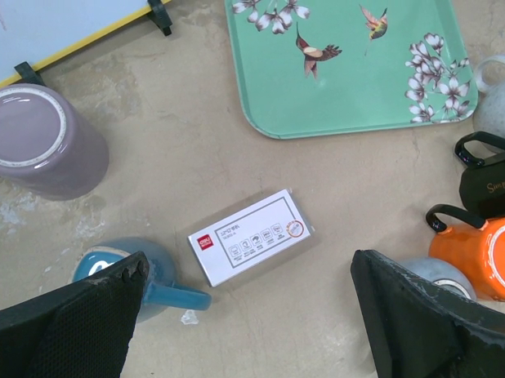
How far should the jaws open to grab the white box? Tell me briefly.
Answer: Probably around 0.055 meters.
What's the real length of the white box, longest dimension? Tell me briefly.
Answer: Approximately 0.111 meters.
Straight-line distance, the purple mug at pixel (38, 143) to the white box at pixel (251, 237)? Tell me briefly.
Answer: Roughly 0.200 meters.
